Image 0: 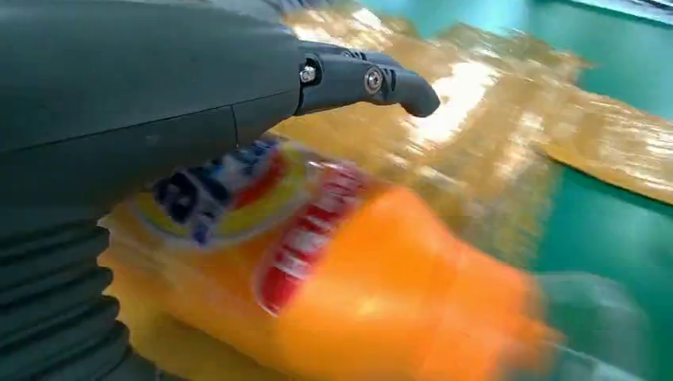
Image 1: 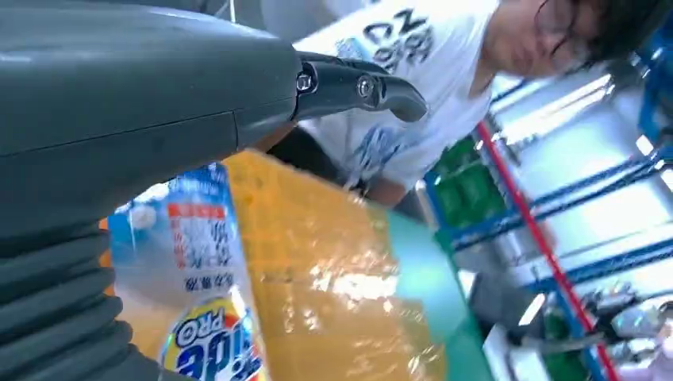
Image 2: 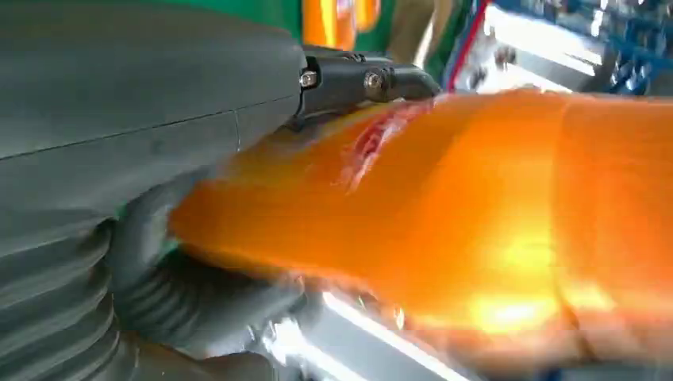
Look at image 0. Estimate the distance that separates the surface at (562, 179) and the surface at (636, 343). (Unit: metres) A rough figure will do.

0.12

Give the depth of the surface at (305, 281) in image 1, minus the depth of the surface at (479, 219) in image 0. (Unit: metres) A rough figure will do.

0.09

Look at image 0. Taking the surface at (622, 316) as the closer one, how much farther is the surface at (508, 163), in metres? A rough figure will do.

0.07

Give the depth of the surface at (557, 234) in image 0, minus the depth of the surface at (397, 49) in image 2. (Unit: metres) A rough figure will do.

-0.66

